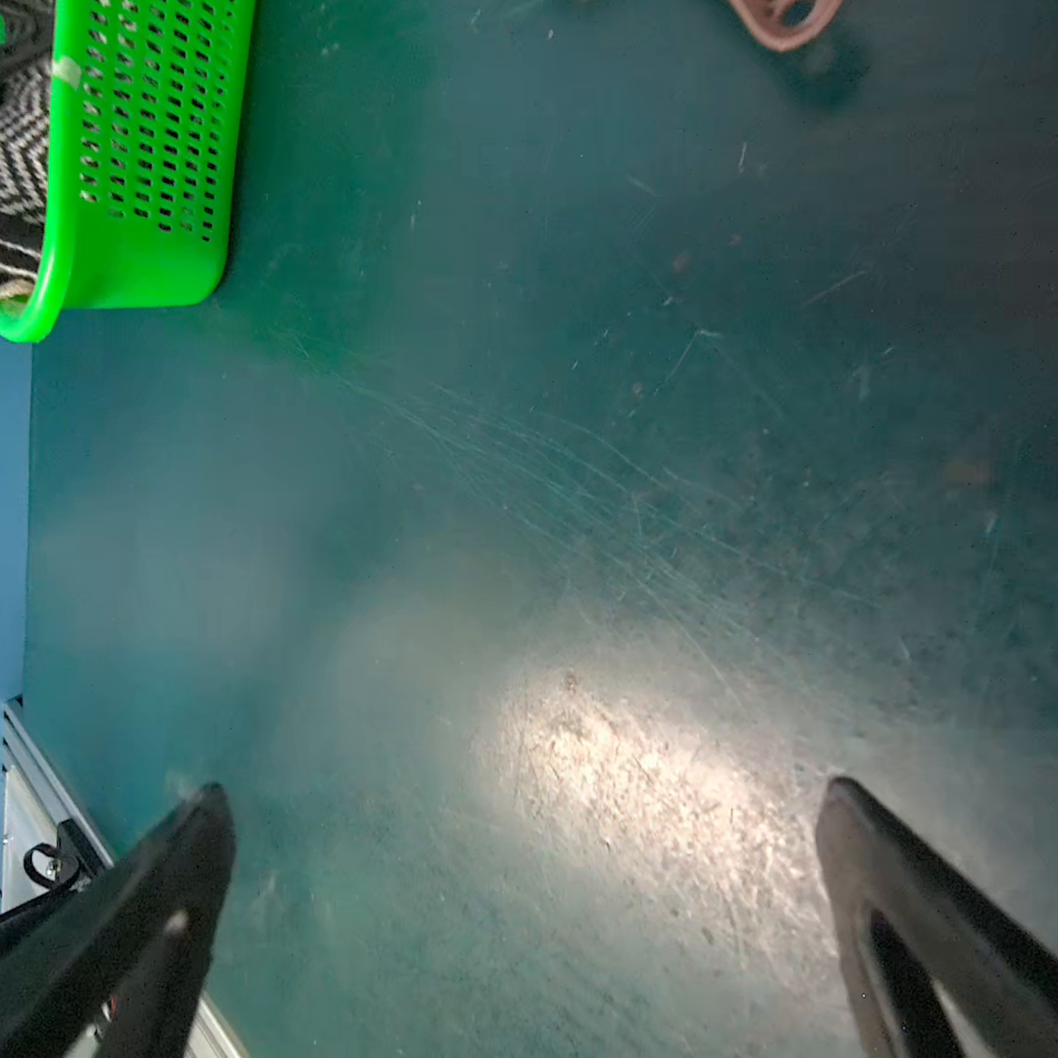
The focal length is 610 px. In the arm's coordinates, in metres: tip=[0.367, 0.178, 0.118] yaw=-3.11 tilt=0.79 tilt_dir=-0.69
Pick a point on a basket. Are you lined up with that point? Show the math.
Basket: at (152, 33)
Spot straight below the gripper: (736, 684)
Error right in the picture ≈ -0.248 m
Error up in the picture ≈ 0.257 m
Picture right, in the arm's axes = (cos(yaw), sin(yaw)) = (cos(-3.11), sin(-3.11)) = (-1.000, -0.032)
Picture up, in the arm's axes = (-sin(yaw), cos(yaw)) = (0.032, -1.000)
Move = error right × picture right + error up × picture up = -0.248 × (-1.000, -0.032) + 0.257 × (0.032, -1.000) = (0.256, -0.249) m
Goal = tip + move = (0.367, 0.178) + (0.256, -0.249) = (0.623, -0.071) m
Distance to move = √(0.256² + (-0.249)²) = 0.357 m
Lined up (within 0.02 m)? 0.357 ≥ 0.02, so no
